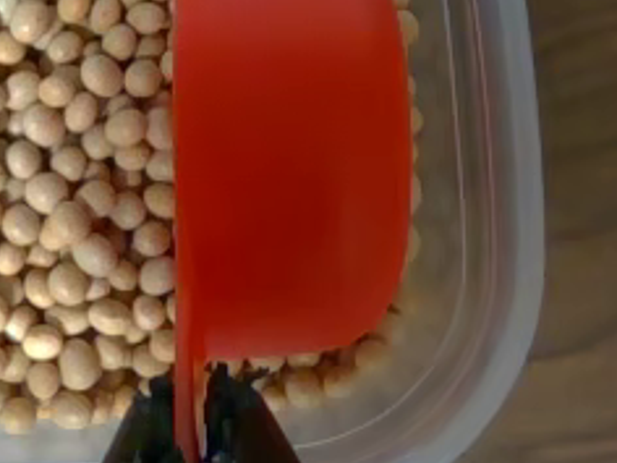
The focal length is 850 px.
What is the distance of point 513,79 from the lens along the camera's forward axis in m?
0.130

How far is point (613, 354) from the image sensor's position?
0.208 metres

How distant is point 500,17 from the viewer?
0.424ft

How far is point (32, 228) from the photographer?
0.137m

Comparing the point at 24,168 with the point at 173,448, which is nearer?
the point at 173,448

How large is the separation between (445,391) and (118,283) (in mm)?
54

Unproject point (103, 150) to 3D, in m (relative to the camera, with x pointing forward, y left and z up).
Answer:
(0.140, 0.035, 0.014)

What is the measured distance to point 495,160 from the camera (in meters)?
0.132

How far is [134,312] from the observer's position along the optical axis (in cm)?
14.3

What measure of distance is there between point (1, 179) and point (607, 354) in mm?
143

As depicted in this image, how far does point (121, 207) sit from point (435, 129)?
0.176 ft

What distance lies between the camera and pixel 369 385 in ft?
0.469

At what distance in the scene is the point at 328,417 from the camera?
5.61 inches

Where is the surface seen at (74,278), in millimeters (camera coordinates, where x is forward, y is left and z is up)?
(138, 39, -8)

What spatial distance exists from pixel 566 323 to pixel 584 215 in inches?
0.98

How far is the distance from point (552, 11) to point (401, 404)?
0.362 ft

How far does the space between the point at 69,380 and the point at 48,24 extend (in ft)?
0.198

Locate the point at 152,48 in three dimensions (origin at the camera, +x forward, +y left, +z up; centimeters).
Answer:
(14.2, 2.7, 3.1)

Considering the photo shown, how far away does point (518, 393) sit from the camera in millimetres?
205
